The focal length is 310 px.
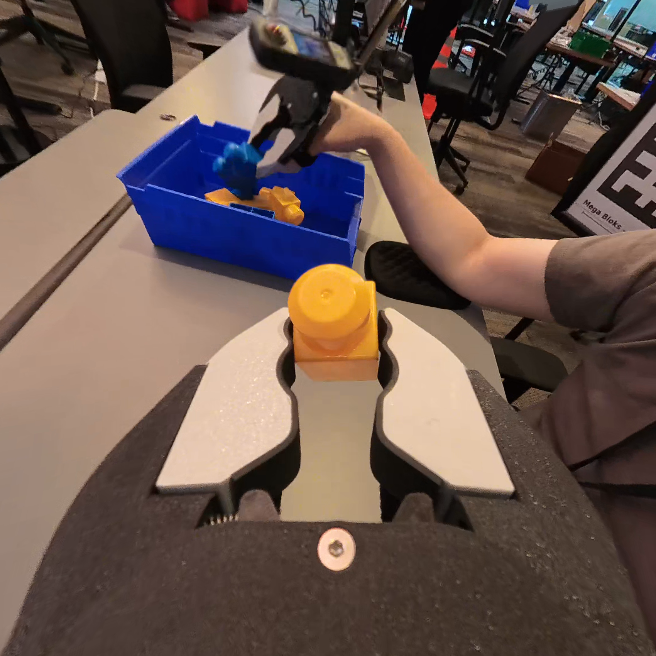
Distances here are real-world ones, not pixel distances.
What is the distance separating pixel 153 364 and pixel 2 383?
126 mm

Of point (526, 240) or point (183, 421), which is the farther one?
point (526, 240)

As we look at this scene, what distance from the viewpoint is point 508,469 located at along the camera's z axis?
0.210 feet

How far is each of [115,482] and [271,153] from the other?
1.529 feet

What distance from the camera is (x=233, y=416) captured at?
7.8cm

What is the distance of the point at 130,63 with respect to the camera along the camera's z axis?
3.436 feet

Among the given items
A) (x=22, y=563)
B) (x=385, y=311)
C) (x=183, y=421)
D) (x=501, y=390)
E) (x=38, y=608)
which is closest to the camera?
(x=38, y=608)

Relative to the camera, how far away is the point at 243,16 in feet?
13.218

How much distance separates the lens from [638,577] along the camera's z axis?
0.274 meters

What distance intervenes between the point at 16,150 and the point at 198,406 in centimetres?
221.3

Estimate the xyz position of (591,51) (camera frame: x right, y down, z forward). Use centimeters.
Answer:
(268.2, -279.3, 307.5)

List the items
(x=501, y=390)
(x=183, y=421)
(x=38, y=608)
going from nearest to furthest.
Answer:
(x=38, y=608), (x=183, y=421), (x=501, y=390)

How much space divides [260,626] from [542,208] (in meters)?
3.110

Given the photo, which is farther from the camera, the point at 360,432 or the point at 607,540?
the point at 360,432

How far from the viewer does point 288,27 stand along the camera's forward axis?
0.334 metres

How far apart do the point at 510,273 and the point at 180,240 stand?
45.0cm

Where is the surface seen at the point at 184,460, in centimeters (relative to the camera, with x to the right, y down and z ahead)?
(-3.0, 2.8, 6.7)

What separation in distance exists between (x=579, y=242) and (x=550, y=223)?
8.169 ft

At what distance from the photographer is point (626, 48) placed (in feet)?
11.692

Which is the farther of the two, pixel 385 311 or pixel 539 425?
pixel 539 425

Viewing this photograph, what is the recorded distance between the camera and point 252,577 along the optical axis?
0.046 metres

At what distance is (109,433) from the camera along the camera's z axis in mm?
298

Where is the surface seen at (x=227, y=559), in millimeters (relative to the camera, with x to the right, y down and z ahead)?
(-15, 36, 48)
